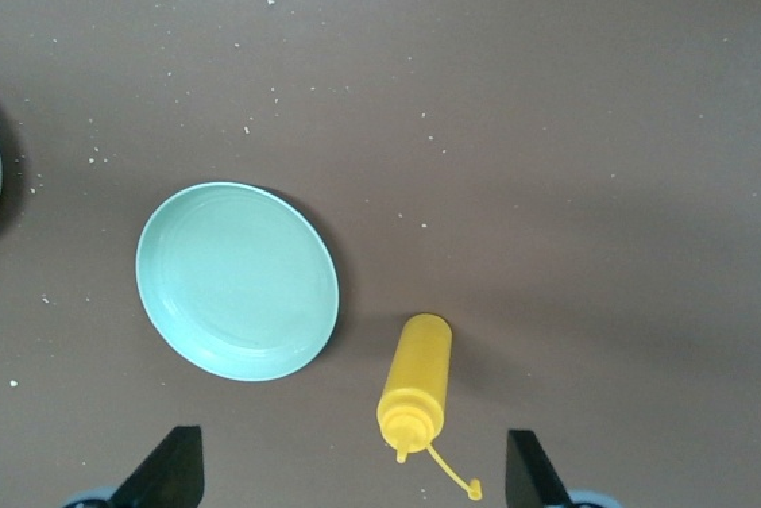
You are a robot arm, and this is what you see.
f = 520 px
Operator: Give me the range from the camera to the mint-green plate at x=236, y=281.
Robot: 506mm
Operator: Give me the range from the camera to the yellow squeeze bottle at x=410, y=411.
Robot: 348mm
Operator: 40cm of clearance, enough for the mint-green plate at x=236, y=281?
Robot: Yes
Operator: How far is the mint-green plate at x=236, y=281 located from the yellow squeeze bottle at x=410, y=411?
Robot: 240mm
